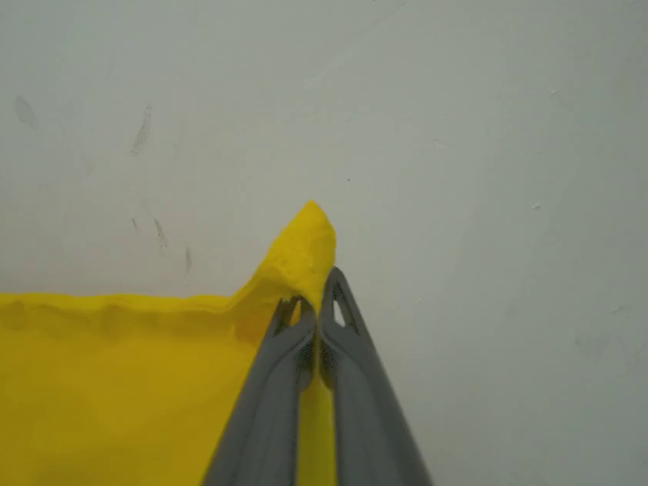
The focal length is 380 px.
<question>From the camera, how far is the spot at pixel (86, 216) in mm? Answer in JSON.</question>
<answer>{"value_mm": 213}</answer>
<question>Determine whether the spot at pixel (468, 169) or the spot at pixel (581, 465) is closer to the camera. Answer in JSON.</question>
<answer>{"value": "spot at pixel (468, 169)"}</answer>
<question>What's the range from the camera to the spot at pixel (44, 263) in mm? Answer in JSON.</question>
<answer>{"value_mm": 221}</answer>
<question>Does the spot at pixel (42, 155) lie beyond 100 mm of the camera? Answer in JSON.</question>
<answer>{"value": true}</answer>
